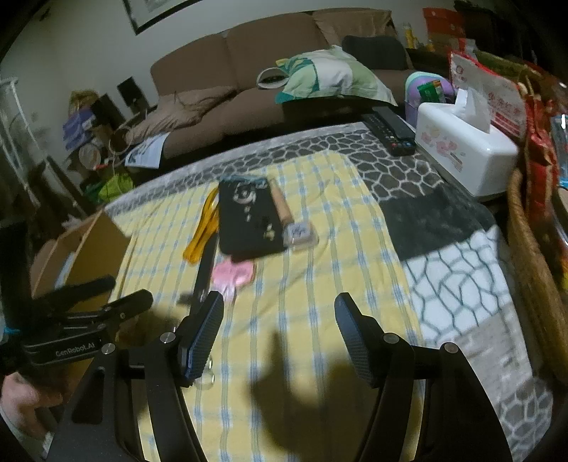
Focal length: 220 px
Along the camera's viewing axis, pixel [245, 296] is 22 cm out.
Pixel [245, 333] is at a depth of 20 cm.
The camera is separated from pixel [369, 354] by 6 cm.
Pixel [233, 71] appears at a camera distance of 109 cm.
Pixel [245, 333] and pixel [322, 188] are 21 cm apart.
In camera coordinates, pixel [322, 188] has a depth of 30 cm.
